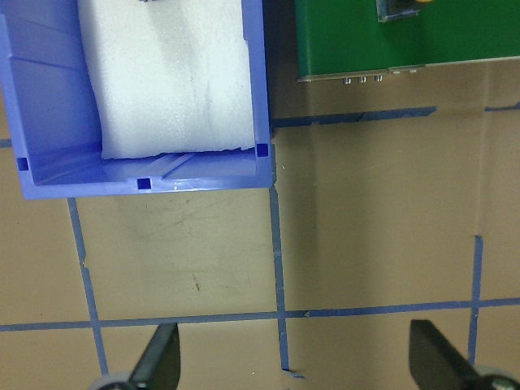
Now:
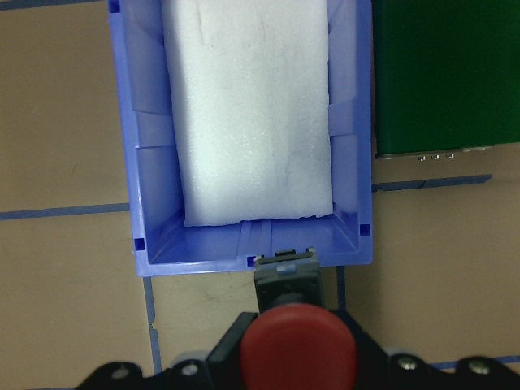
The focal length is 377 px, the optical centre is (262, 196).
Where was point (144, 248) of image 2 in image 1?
[27, 168]
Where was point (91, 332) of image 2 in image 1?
[23, 270]
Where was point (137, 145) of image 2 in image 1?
[10, 54]
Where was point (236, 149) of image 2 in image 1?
[152, 73]
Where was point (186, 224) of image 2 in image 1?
[103, 156]
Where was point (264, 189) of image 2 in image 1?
[183, 118]
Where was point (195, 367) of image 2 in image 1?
on the gripper
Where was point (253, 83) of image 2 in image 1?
out of view
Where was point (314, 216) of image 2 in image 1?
[239, 149]
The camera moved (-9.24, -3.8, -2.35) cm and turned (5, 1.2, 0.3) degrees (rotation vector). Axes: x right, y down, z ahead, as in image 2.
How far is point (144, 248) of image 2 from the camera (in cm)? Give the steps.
Same point in image 1: (27, 168)
Lens distortion: small
Corrected for the turn = (27, 168) rotated by (-5, -1.2, -0.3) degrees = (16, 202)
Disparity in x = 16 - 144 = -128 px
Pixels from centre = 16 - 262 = -246 px
Depth = (focal length * move right - pixels from centre * move ahead) / disparity = (377 * (-9.24) - (-246) * (-2.35)) / (-128) = (-3483.48 - 578.1) / (-128) = -4061.58 / (-128) = 31.7 cm
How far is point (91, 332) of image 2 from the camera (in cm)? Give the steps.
Same point in image 1: (23, 270)
Lens distortion: small
Corrected for the turn = (23, 270) rotated by (-5, -1.2, -0.3) degrees = (7, 307)
Disparity in x = 7 - 91 = -84 px
Pixels from centre = 7 - 262 = -255 px
Depth = (focal length * move right - pixels from centre * move ahead) / disparity = (377 * (-9.24) - (-255) * (-2.35)) / (-84) = (-3483.48 - 599.25) / (-84) = -4082.73 / (-84) = 48.6 cm
